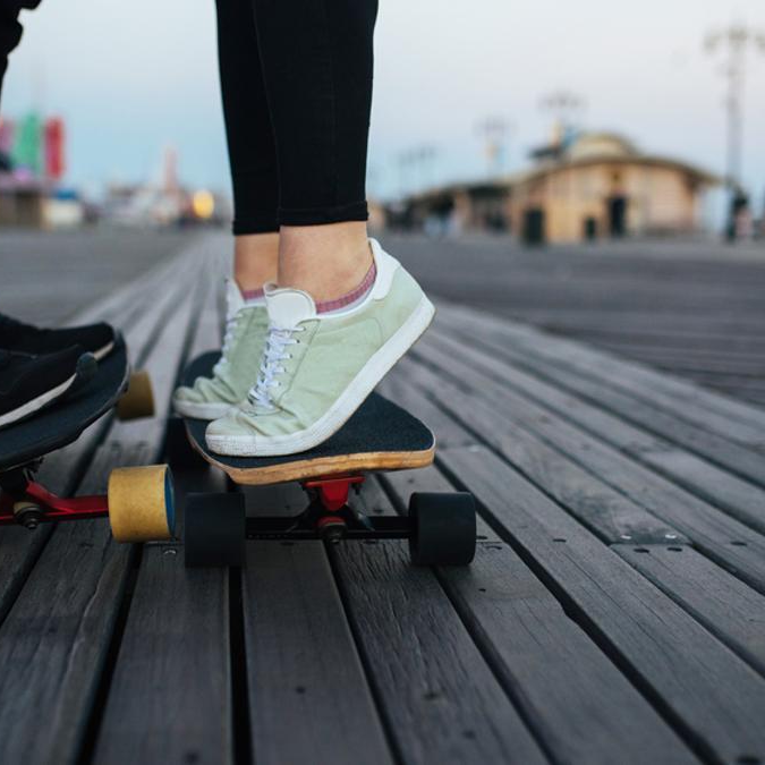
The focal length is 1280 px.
What distance is the skateboard at [328, 490] from the camera at?

1.101 m

